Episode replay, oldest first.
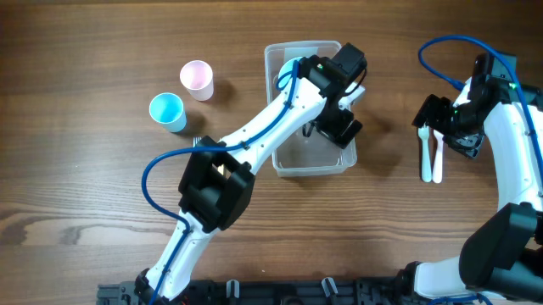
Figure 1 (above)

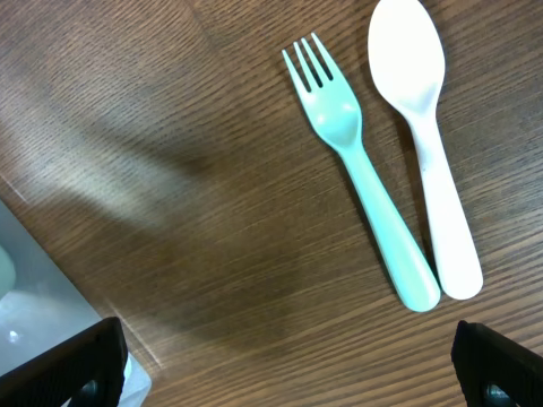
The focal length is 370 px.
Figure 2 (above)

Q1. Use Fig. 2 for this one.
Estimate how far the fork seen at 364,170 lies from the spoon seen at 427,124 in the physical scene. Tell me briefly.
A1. approx 1.4in

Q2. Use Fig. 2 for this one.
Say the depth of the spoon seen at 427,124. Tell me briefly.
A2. 6.7in or so.

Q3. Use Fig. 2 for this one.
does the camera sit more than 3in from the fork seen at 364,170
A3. Yes

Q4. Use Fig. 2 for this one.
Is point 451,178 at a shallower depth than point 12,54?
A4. Yes

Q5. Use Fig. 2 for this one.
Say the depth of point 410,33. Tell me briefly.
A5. Roughly 6.3in.

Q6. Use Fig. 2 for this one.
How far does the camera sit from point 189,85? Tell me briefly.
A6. It's about 7.9in away.

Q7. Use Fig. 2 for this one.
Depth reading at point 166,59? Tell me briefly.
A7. Looks like 7.9in.

